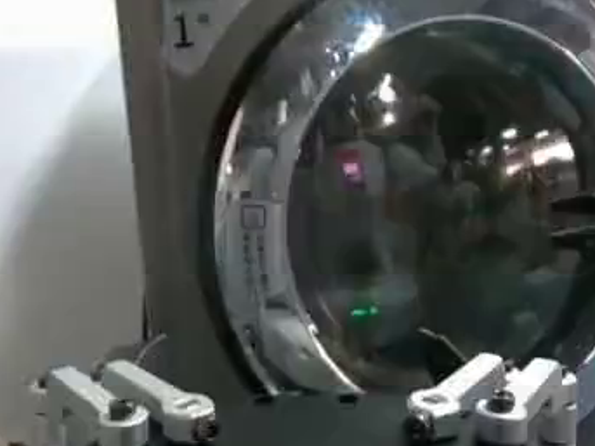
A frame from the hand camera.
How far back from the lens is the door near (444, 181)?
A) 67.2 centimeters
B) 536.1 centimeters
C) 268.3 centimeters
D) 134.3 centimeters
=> A
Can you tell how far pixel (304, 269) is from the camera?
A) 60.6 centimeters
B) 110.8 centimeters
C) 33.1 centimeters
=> A
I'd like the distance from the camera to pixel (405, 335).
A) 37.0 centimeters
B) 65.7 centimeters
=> B
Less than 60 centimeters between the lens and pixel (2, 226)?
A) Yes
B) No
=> B
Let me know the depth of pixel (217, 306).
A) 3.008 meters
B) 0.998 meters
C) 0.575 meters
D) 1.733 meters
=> C
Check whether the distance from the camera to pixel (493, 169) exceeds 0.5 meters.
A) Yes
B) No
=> A
